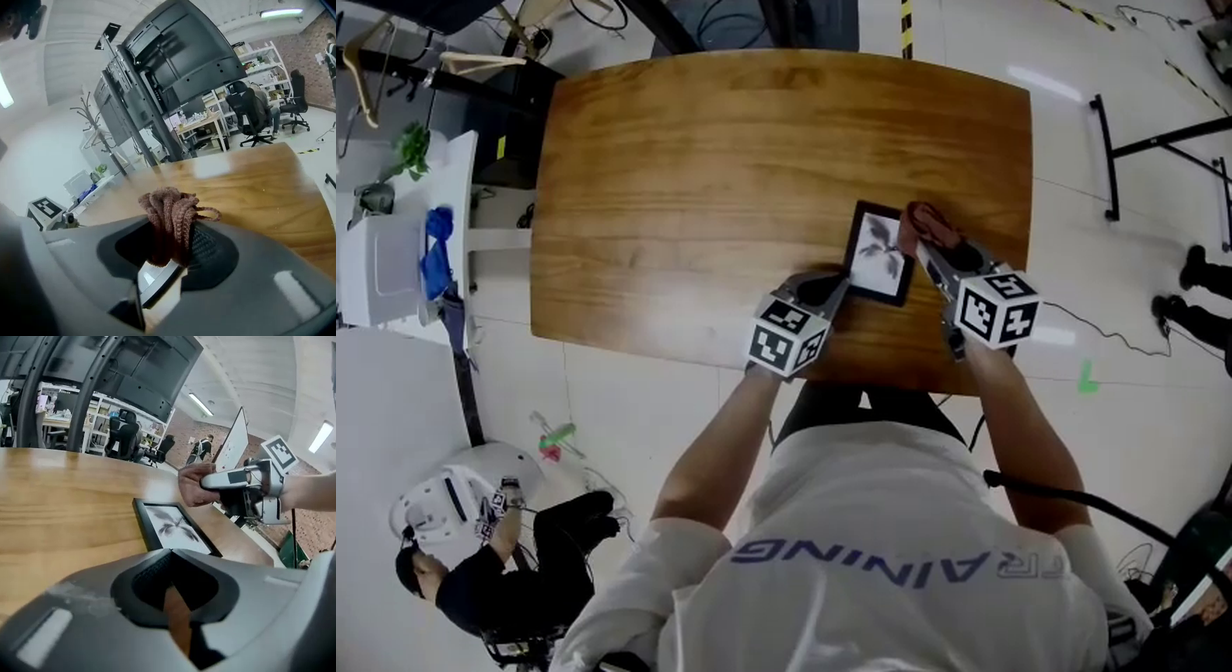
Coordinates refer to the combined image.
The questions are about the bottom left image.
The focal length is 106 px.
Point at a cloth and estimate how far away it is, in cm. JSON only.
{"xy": [193, 487], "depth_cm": 18.9}
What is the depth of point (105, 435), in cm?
231.8
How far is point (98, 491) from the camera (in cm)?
18.6
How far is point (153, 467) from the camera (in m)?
0.51
